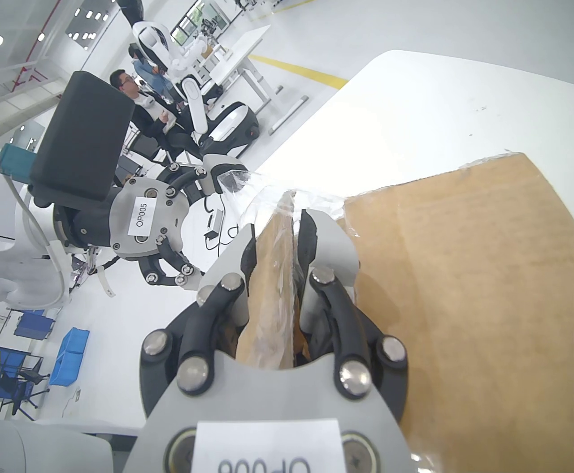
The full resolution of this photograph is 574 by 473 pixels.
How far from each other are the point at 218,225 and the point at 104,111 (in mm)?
1774

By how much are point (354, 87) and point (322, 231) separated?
60.3cm

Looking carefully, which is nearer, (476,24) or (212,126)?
(476,24)

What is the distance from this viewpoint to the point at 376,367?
2.50 inches

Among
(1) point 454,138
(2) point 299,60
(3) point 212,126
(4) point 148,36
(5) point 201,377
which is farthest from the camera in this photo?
(2) point 299,60

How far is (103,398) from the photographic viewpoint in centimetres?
180.7

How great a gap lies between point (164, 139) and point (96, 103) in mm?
2548

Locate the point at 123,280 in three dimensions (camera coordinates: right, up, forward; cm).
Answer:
(-192.4, -63.1, 265.4)

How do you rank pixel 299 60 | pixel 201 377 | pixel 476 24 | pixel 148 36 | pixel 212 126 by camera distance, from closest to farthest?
1. pixel 201 377
2. pixel 476 24
3. pixel 148 36
4. pixel 212 126
5. pixel 299 60

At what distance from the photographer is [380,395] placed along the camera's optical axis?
5.2 cm

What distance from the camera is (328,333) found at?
0.072 m

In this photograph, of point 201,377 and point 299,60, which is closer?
point 201,377

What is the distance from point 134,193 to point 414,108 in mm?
477

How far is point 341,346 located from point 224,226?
1.794 metres

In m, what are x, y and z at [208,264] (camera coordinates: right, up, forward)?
(-0.549, -0.275, 1.698)

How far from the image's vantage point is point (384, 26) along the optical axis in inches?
66.01

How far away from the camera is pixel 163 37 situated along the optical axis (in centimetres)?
151.4

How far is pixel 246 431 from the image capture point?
0.152ft

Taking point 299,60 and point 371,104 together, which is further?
point 299,60

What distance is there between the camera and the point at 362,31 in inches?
73.89

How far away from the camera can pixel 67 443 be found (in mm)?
330

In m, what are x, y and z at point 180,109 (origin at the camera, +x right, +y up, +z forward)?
(-1.015, 1.259, 2.199)

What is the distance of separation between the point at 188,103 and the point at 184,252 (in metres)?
1.471
